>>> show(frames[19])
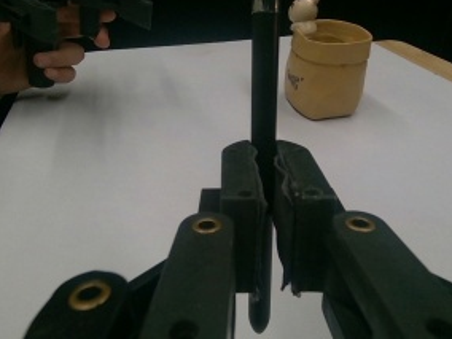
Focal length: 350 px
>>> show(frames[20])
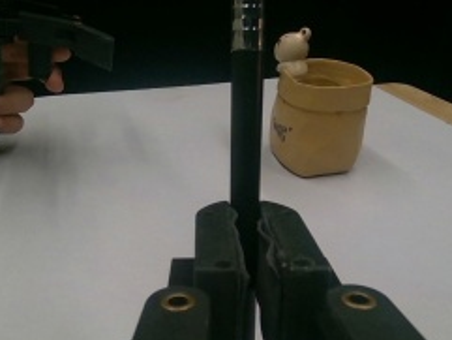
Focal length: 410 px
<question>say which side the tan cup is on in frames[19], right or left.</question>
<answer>right</answer>
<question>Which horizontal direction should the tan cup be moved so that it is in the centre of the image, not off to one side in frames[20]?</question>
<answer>left</answer>
